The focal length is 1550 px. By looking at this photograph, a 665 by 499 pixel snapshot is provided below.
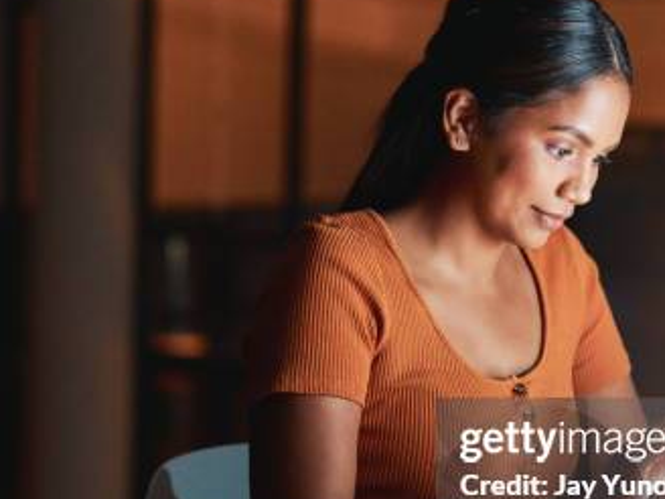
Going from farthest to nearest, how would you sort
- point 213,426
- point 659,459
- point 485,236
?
point 213,426 → point 485,236 → point 659,459

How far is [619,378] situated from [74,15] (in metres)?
3.69

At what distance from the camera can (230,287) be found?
549cm

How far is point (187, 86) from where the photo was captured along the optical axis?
5.58 metres

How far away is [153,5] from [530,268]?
367 cm

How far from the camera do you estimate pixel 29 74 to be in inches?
225

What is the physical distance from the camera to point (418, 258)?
6.49 ft

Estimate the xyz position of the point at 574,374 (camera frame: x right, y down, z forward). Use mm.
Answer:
(344, 177, 2196)

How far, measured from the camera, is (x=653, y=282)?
4876mm

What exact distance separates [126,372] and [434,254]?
3.72 m

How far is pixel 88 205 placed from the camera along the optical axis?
18.1 ft

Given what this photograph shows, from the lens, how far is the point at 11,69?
575cm

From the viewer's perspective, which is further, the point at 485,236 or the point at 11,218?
the point at 11,218

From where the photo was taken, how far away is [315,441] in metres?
1.76

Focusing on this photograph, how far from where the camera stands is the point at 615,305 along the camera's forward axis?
4.90 metres

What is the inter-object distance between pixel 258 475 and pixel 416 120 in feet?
1.73

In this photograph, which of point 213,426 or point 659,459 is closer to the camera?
point 659,459

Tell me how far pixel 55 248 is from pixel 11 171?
16.5 inches

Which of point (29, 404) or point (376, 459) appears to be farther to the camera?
point (29, 404)

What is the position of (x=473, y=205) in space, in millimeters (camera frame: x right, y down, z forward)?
(182, -56, 2004)

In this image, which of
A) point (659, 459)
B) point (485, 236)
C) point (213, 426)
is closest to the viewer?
point (659, 459)

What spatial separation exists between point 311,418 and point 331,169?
3617 millimetres

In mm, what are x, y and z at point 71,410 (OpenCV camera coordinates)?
(-934, 578, 5533)
